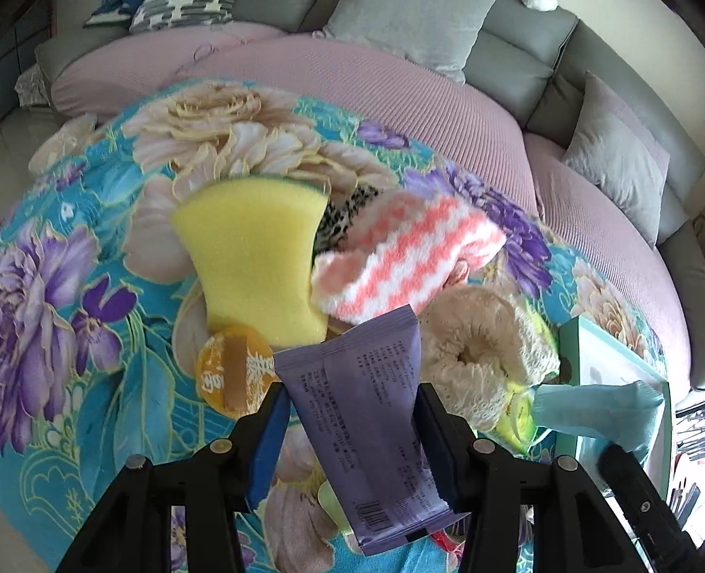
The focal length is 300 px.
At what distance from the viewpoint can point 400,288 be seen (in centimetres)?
14.8

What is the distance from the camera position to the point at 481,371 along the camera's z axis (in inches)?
5.73

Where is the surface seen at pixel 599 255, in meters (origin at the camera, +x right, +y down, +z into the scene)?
(0.411, -0.064, 0.368)

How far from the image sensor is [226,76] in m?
0.35

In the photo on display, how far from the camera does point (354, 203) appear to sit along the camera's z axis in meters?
0.17

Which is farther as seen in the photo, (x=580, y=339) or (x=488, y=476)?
(x=580, y=339)

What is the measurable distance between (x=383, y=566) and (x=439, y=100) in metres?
0.61

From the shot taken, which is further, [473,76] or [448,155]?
[473,76]

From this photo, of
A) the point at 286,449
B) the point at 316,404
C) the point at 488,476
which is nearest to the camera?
the point at 488,476

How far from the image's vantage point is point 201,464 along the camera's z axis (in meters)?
0.06

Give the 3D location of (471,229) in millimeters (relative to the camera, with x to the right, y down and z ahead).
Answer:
(66, -33, 155)

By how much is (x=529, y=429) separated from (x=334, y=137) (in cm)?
31.9

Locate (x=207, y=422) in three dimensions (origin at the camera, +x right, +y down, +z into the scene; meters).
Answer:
(-0.081, 0.074, 0.138)

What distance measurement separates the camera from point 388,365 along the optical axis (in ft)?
0.33

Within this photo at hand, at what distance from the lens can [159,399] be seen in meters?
0.14

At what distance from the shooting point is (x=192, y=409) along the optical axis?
140 mm

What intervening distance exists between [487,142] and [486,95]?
1.331 feet

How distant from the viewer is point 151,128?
23.7 cm

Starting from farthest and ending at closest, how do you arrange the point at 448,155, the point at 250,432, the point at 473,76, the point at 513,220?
1. the point at 473,76
2. the point at 448,155
3. the point at 513,220
4. the point at 250,432

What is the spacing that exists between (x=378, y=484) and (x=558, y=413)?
11.6 cm

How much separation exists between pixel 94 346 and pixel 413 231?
20.8cm

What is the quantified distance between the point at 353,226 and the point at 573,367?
215 millimetres

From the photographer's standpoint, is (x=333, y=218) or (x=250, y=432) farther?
(x=333, y=218)
